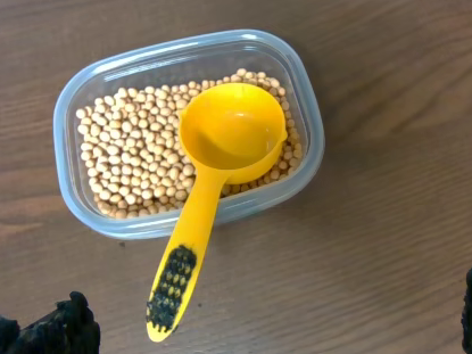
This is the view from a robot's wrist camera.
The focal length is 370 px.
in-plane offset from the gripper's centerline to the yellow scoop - left by 0.025 m; up by 0.012 m
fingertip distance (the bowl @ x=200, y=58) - 0.199 m
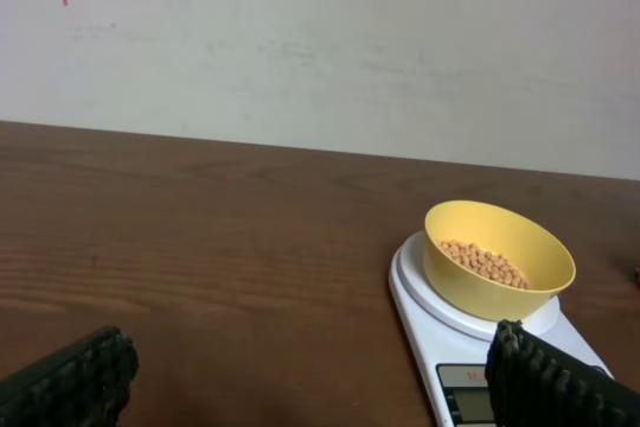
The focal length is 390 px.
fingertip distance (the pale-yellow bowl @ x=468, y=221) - 0.308 m
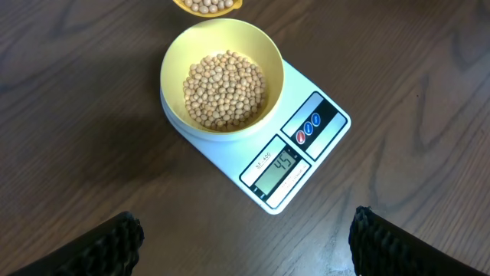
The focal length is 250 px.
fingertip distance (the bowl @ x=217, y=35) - 0.230 m
